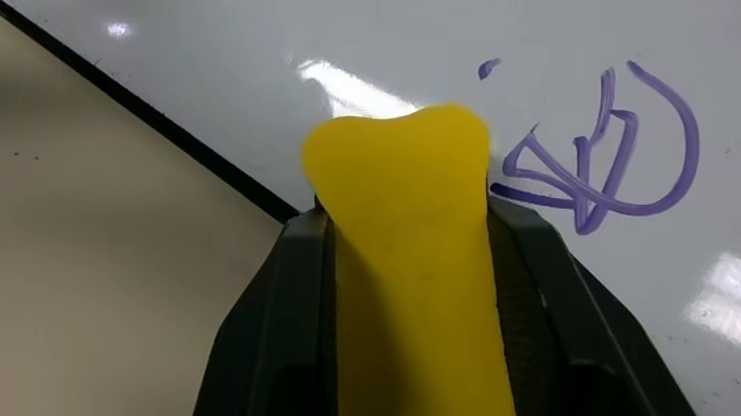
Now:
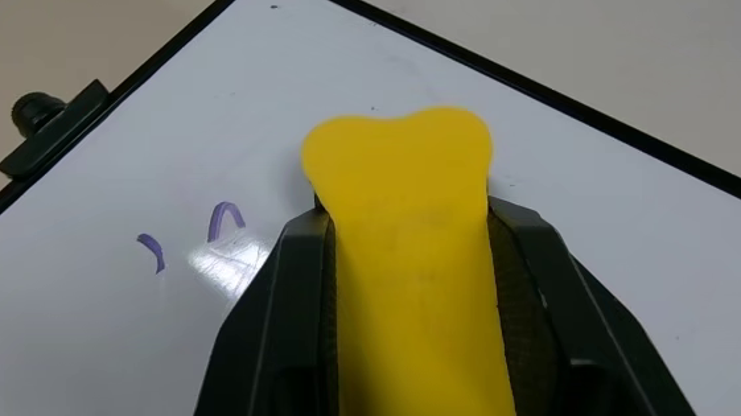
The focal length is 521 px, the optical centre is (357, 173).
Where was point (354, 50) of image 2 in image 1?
out of view
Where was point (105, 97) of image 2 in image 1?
out of view
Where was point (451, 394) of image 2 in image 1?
moved
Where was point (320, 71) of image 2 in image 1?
out of view
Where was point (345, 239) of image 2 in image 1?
moved
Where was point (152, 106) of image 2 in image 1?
out of view
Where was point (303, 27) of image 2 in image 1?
out of view
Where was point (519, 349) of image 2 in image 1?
on the gripper
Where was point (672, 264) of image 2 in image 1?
out of view
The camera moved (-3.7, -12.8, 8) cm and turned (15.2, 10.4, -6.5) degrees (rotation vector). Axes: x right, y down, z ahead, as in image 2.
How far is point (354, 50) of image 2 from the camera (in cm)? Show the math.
Match in image 1: out of view, so can't triangulate
Depth by eye ~ 14.1 cm
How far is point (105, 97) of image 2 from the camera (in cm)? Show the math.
Match in image 1: out of view, so can't triangulate
Depth by eye ~ 13.8 cm
